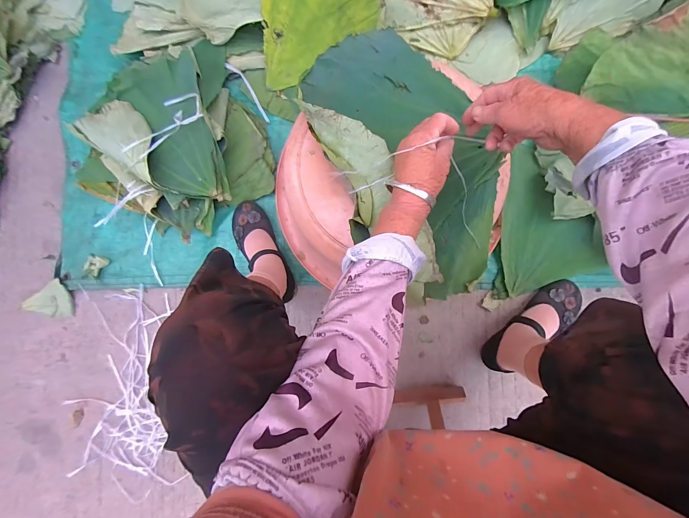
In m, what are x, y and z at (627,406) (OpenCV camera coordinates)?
(0.229, 0.119, 0.248)

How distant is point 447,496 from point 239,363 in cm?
17.8

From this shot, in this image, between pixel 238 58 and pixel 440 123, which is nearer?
pixel 440 123

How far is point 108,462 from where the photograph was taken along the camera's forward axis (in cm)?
72.0

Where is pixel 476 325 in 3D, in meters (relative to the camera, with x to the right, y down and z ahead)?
(0.274, 0.138, 0.641)

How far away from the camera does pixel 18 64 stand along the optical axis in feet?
2.323

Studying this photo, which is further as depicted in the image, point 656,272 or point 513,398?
point 513,398

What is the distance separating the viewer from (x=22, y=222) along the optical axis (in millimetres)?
734

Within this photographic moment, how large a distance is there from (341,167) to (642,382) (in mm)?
382

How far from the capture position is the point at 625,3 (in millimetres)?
596

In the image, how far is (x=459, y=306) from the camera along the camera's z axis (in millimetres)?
645

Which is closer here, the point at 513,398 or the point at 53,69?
the point at 513,398

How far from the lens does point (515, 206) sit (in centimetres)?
62.5

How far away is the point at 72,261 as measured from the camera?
708 mm

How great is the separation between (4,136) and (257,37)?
0.635 m

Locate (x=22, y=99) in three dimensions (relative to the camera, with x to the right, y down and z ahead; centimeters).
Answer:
(-75.7, -37.4, 72.1)

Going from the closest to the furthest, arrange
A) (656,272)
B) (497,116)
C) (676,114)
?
(656,272) → (497,116) → (676,114)

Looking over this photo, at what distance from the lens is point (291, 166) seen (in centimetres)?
51.1

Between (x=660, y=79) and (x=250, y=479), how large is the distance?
78.4cm

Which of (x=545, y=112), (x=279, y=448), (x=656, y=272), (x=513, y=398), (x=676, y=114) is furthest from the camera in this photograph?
(x=513, y=398)

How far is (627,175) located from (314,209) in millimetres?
374

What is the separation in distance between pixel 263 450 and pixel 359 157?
0.352 metres

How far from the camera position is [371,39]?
0.508 meters
